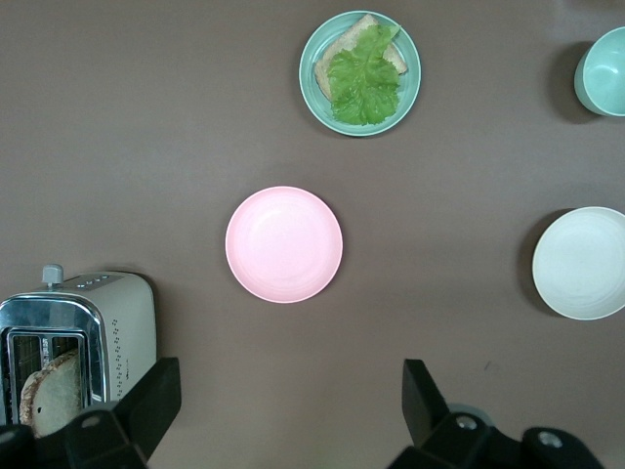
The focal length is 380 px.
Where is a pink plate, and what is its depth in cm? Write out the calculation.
Position in the image: (283, 244)
Opposite edges: (225, 245), (343, 245)
Apparent span = 343 - 225 = 118 px
Actual span ≈ 20.2 cm
Distance from the camera = focal length × actual span / apparent span = 380 × 20.2 / 118 = 65.1 cm
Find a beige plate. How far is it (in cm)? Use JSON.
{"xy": [583, 262], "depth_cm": 65.6}
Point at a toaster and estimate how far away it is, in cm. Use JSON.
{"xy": [83, 332], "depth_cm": 48.2}
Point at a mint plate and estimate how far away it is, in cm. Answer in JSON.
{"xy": [318, 102], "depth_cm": 62.9}
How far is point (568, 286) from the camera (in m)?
0.660
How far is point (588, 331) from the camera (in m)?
0.681
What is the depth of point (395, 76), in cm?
59.7
